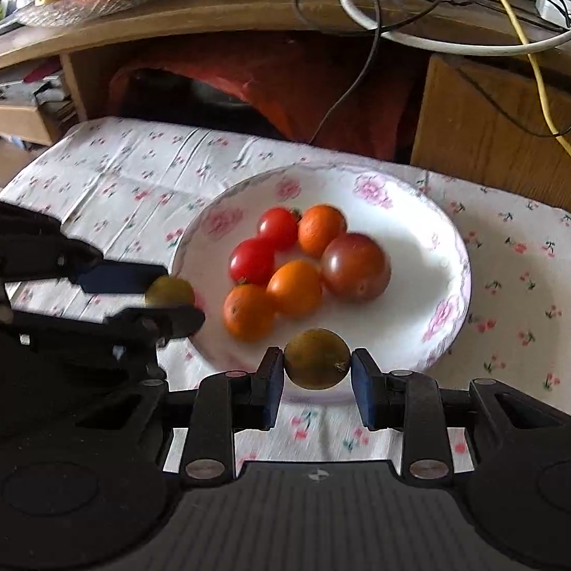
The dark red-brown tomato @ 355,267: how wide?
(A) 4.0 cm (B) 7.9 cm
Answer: (A)
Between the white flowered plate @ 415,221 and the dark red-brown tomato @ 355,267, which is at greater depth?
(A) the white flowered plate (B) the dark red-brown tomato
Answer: (A)
